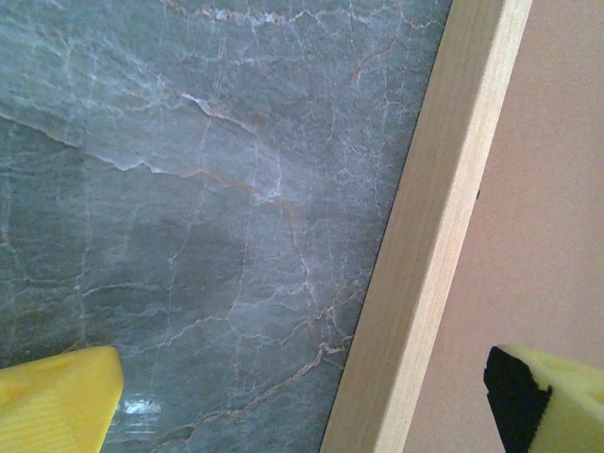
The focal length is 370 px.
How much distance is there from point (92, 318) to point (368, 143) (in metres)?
0.109

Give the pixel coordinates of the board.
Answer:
(547, 217)

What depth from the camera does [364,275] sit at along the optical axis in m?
0.153

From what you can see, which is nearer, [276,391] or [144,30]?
[144,30]

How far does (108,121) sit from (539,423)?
0.116 meters

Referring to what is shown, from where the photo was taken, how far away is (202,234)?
10.9 cm

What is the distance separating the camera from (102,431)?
8.7cm

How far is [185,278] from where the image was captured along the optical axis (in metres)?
0.108

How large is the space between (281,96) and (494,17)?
0.094 metres

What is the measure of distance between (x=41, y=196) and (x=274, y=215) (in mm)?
64

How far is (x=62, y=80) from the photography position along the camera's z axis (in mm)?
83

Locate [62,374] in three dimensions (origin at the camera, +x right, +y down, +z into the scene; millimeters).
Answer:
(-48, 30, 75)

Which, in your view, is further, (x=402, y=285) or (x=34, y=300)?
(x=402, y=285)

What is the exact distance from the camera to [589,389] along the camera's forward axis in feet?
0.223

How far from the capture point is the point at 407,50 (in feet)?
0.484

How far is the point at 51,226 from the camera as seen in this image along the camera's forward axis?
0.086 m

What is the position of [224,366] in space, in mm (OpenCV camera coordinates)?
(-24, 45, 120)

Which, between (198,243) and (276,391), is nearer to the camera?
(198,243)
